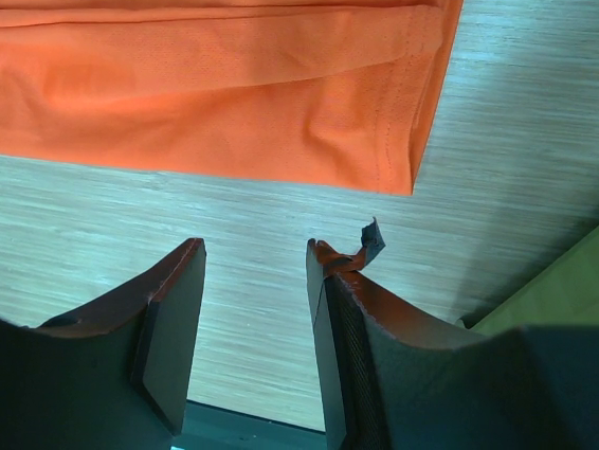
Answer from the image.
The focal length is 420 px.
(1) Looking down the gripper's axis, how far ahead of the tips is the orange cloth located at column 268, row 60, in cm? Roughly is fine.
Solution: 9 centimeters.
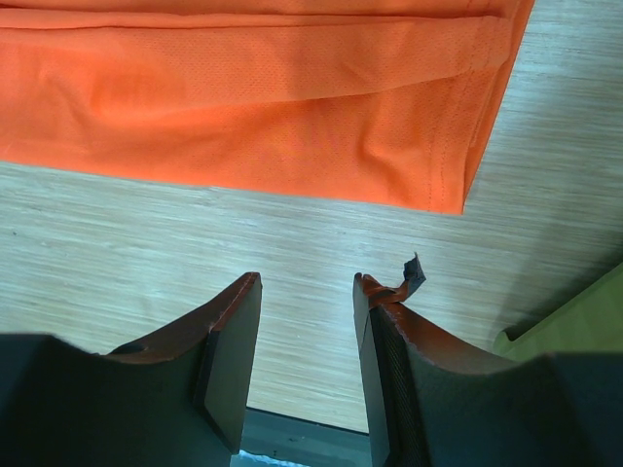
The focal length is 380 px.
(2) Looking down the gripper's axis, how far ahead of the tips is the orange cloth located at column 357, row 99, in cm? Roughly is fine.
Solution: 8 centimeters.
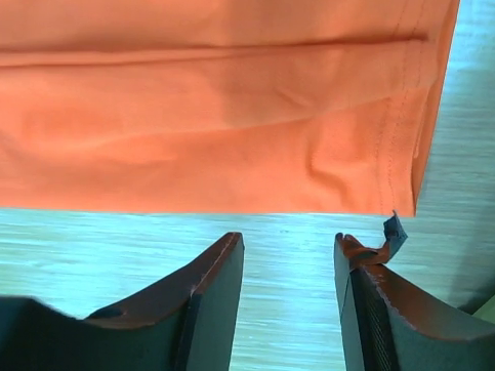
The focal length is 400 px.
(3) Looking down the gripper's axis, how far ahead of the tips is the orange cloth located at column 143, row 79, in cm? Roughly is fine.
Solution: 7 centimeters.
